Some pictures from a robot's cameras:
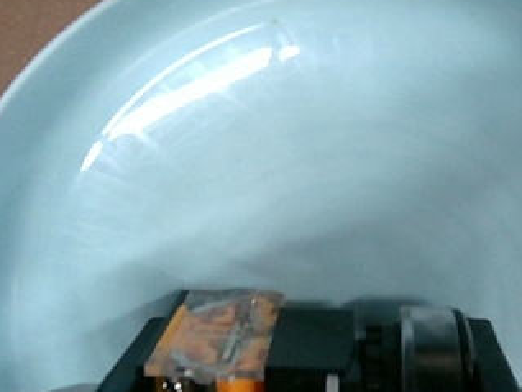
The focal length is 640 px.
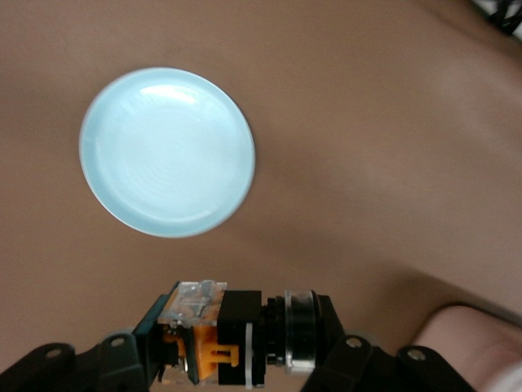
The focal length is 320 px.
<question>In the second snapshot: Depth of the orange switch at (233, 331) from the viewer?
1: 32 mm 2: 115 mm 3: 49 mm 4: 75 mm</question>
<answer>2</answer>
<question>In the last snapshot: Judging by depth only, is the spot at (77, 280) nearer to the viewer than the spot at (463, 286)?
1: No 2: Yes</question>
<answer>2</answer>
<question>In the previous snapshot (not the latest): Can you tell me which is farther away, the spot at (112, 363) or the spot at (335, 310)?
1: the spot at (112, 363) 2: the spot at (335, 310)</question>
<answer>1</answer>
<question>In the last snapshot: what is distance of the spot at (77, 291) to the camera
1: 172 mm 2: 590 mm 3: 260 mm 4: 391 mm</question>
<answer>4</answer>
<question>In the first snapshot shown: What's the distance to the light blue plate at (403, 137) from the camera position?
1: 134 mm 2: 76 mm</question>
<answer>1</answer>
